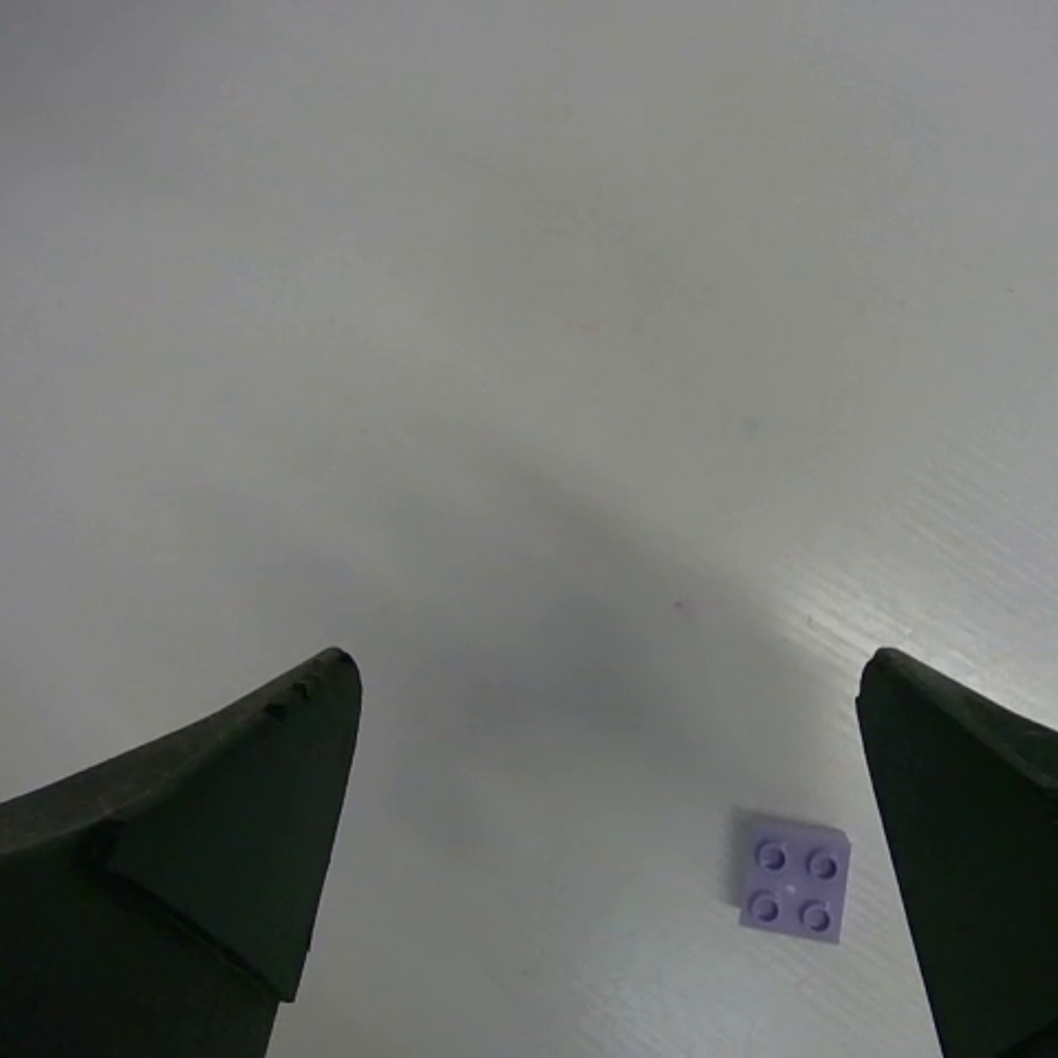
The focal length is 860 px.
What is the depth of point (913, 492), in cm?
29.3
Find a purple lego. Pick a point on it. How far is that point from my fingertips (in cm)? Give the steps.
Where the fingertips would meet: at (598, 670), depth ~ 14.9 cm
Purple lego: at (796, 869), depth ~ 27.8 cm
Ahead = object depth - fingertip depth = 27.8 - 14.9 = 12.9 cm
Right of the fingertips ~ 6.3 cm
Down from the fingertips ~ 8.6 cm
Straight-line distance = sqrt(ahead**2 + right**2 + down**2) = sqrt(12.9**2 + 6.3**2 + 8.6**2) = 16.7 cm
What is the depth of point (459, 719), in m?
0.306
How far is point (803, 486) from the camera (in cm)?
29.8
